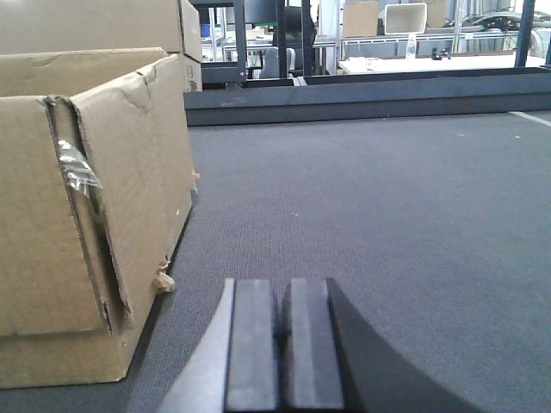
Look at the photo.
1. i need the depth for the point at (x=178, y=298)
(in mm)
The point at (x=178, y=298) sits 385 millimetres from the camera.
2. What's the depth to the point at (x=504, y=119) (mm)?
The point at (x=504, y=119) sits 924 millimetres from the camera.
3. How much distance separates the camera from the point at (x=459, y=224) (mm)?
From where the picture was taken, the point at (x=459, y=224) is about 491 millimetres away.
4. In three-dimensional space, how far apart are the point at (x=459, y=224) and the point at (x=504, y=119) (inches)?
Between the point at (x=459, y=224) and the point at (x=504, y=119), the distance is 21.7 inches.
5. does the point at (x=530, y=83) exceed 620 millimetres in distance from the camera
Yes
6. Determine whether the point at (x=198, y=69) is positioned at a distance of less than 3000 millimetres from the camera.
Yes
